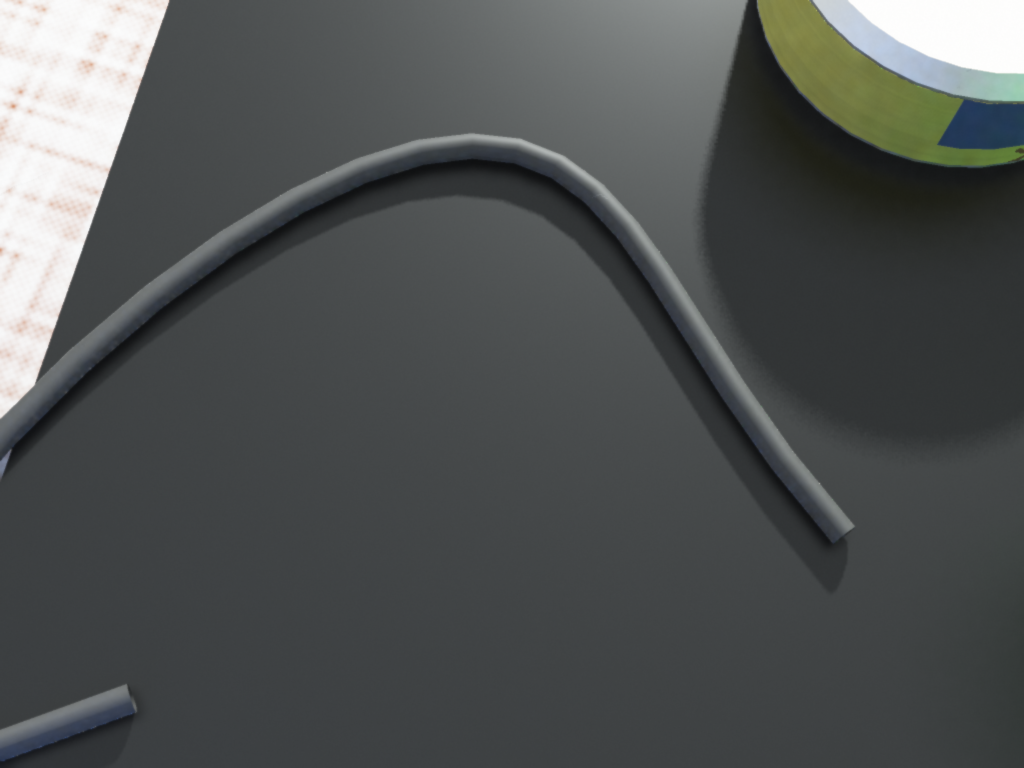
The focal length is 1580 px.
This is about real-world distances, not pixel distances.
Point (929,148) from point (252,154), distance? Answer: about 0.144m
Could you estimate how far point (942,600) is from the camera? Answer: about 0.309m
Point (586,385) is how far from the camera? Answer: about 0.321m
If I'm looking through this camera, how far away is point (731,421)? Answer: about 0.320m
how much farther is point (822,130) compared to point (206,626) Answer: about 0.047m
